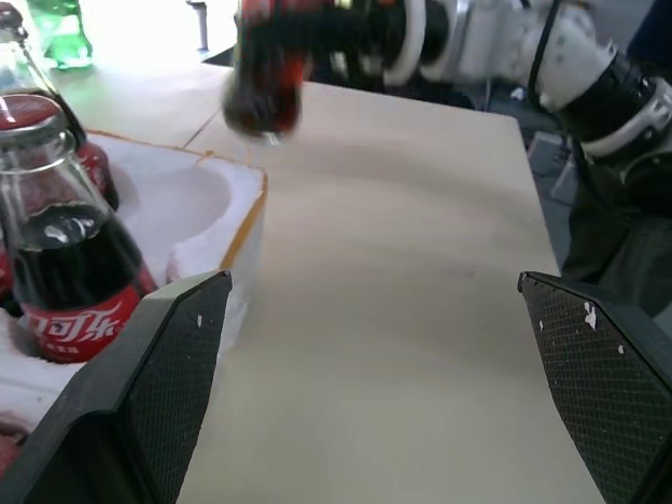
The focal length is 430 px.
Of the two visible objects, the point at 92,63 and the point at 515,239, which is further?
the point at 92,63

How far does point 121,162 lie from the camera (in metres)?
0.278

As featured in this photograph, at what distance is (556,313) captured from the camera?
8.8 centimetres

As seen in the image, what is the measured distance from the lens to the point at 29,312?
17.9cm

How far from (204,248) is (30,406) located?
10.1 centimetres

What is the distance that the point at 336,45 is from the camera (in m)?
0.263

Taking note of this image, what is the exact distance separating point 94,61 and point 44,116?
2.055 feet

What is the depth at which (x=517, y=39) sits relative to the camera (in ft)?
0.948

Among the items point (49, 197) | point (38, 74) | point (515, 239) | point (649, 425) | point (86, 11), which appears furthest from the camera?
point (86, 11)

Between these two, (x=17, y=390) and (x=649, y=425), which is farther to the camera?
(x=17, y=390)

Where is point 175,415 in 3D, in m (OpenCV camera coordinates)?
(-0.027, 0.027, 0.071)

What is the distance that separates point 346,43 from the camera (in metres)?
0.263

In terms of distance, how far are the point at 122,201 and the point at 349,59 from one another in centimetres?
17.6

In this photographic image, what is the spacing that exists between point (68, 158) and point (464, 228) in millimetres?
348

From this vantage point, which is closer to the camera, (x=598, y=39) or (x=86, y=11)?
(x=598, y=39)

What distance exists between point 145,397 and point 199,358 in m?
0.021

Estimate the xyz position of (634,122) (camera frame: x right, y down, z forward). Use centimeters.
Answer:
(21.7, -9.4, 30.5)

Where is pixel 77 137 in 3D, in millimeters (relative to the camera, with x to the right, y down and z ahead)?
(-154, -68, 251)

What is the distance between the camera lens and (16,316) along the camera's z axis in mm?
193

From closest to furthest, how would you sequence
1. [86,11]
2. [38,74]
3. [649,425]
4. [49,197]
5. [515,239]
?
1. [649,425]
2. [49,197]
3. [38,74]
4. [515,239]
5. [86,11]

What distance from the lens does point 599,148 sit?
12.74 inches

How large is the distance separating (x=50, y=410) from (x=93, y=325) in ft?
0.454

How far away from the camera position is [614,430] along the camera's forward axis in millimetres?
68
